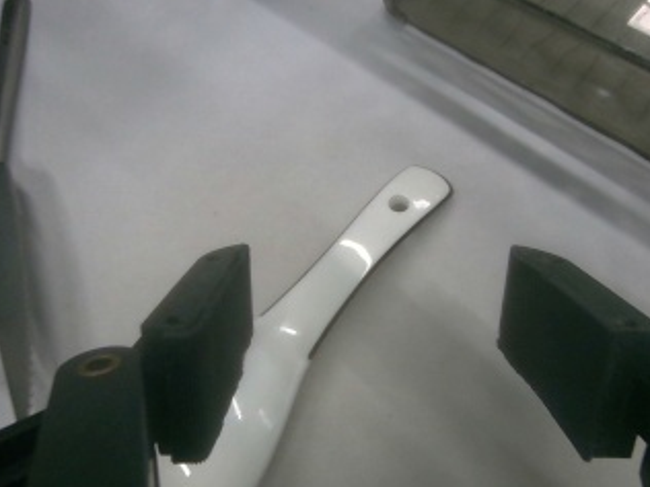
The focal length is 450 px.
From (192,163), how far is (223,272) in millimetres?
91

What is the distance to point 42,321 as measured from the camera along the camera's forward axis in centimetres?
14.8

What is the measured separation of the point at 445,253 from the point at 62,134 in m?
0.154

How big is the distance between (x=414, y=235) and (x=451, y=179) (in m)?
0.023

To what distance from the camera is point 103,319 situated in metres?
0.144

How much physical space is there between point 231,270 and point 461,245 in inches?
3.02

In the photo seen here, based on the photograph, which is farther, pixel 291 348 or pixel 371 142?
pixel 371 142

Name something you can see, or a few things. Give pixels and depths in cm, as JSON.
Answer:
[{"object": "white ceramic spoon", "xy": [334, 276], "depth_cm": 12.5}]

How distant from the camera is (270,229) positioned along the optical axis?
0.147 m

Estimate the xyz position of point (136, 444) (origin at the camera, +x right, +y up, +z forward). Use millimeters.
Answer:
(-21, -22, 50)

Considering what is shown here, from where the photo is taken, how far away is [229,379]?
80 millimetres

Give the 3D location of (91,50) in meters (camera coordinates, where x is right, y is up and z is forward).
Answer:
(-0.101, 0.083, 0.195)

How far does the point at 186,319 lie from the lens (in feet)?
0.222

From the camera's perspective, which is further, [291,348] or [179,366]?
[291,348]

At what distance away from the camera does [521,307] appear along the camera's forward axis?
0.087 meters

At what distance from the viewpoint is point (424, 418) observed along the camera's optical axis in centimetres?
11.7

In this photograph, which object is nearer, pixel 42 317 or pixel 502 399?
pixel 502 399

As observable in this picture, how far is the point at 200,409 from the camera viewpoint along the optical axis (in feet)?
0.218
